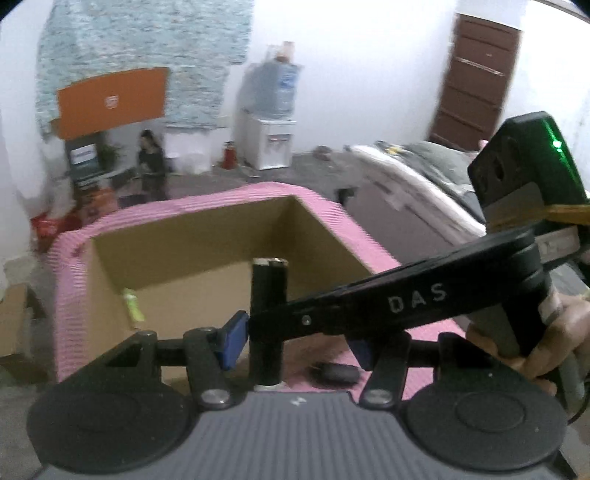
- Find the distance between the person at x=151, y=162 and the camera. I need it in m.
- 1.051 meters
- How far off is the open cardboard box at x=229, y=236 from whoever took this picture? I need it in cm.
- 41.0 centimeters
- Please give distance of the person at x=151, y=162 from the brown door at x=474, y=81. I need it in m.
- 3.049 meters
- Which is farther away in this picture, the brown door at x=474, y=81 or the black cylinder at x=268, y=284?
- The brown door
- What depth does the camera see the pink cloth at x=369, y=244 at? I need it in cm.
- 54.0 centimeters
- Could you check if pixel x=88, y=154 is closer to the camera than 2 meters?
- Yes
